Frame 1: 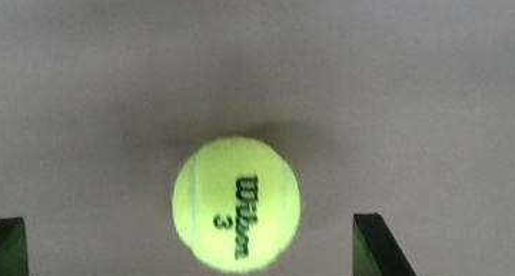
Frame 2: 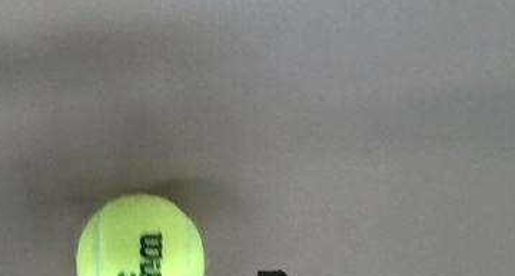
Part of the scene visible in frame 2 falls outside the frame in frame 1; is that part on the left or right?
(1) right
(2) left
(1)
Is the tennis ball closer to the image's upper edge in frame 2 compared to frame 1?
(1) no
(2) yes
(1)
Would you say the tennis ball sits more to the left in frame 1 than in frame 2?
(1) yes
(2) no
(2)
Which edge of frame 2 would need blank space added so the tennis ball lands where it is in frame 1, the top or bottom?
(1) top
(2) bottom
(2)
